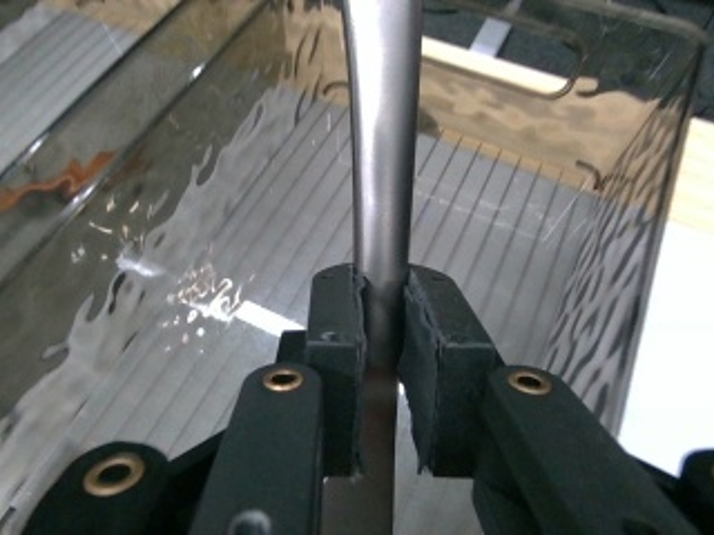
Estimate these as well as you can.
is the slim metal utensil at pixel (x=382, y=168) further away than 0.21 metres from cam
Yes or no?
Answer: No
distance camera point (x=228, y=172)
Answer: 0.208 metres
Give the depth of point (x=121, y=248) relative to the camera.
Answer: 0.165 metres
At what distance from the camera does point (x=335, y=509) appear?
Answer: 0.092 metres
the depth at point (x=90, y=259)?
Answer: 0.154 metres
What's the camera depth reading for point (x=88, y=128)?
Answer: 0.157 metres
